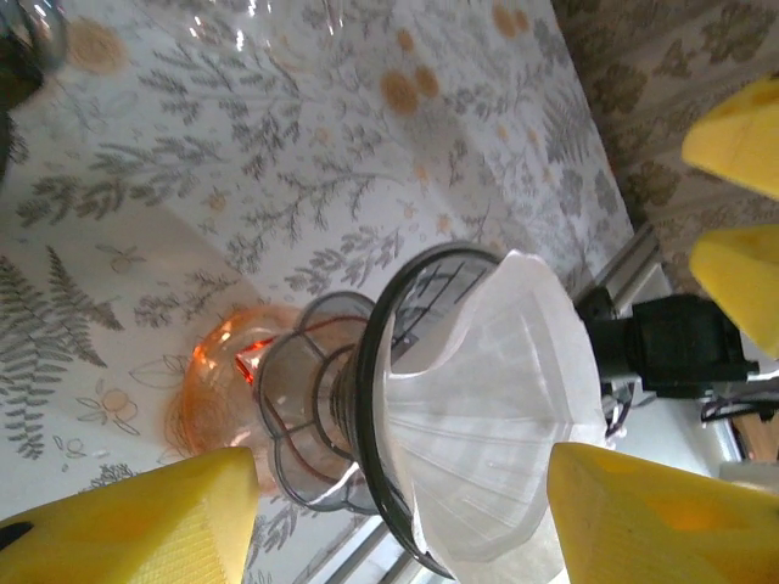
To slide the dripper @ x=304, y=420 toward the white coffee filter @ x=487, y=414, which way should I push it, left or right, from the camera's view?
Right

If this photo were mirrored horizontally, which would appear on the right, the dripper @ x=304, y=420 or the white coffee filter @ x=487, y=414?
The dripper

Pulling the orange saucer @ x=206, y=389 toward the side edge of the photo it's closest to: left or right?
Left

